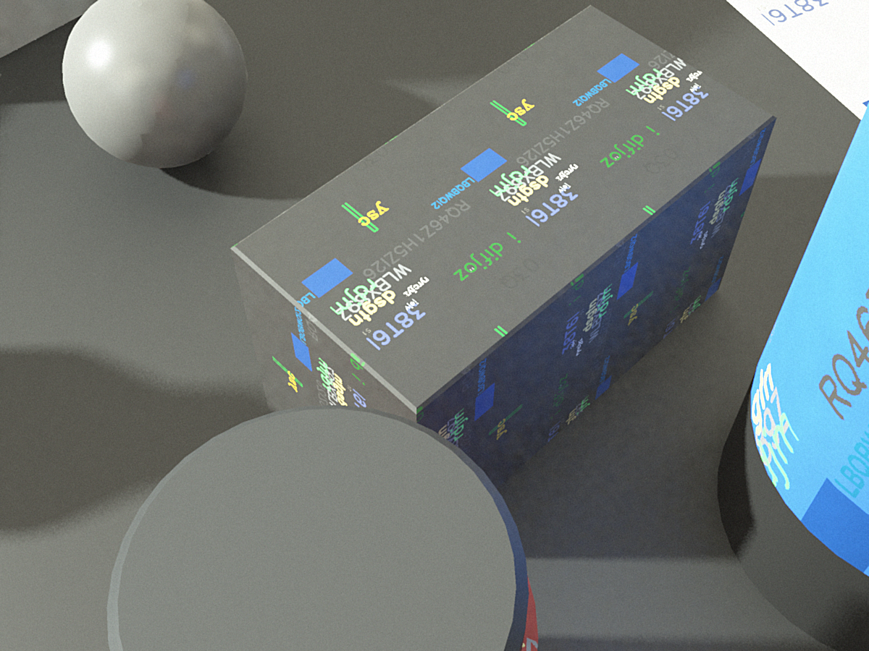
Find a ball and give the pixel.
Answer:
(155, 79)

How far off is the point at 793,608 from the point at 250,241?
0.158 meters

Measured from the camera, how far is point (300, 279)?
0.807 ft

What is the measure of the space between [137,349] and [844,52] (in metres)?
1.215

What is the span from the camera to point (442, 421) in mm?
239

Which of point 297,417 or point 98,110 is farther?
point 98,110

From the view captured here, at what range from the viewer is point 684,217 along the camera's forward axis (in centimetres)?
27.2

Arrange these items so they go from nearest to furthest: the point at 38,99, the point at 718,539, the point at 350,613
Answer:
the point at 350,613, the point at 718,539, the point at 38,99

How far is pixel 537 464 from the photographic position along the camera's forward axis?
0.300 metres

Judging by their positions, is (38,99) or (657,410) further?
(38,99)

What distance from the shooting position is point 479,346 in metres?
0.235

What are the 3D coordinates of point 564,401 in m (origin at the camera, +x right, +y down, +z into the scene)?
(0.034, 0.020, 0.291)

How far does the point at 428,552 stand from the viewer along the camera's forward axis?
0.163m

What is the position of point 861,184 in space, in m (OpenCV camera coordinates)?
(0.075, -0.025, 0.194)

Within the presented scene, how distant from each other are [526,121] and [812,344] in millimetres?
94

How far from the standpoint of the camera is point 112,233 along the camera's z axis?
0.349 m

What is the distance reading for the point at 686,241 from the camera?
0.284 metres

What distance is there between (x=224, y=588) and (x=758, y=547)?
0.512 ft
